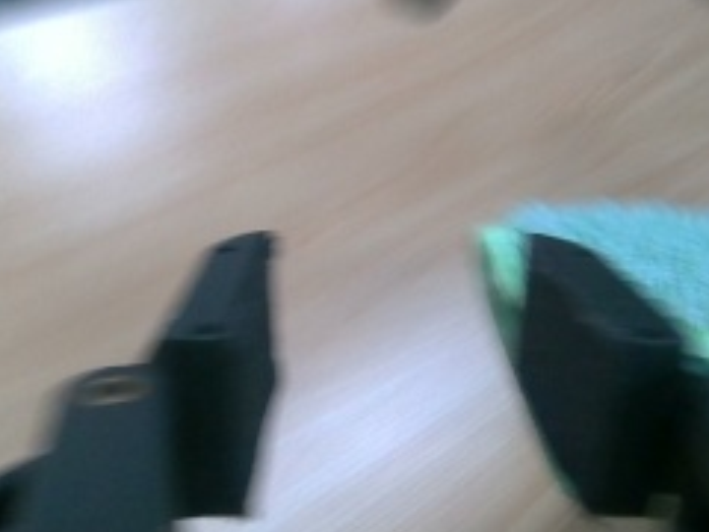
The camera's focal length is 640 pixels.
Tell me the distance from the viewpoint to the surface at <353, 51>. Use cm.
37.1 centimeters

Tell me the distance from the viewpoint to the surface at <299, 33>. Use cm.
37.2 centimeters

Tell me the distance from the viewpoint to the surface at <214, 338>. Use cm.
7.8 centimeters

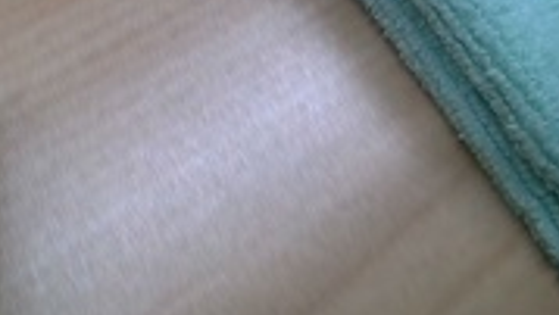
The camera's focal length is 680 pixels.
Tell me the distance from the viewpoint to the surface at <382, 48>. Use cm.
10.8 centimeters

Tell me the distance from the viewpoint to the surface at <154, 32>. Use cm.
10.4 centimeters

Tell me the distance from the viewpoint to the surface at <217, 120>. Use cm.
10.1 centimeters

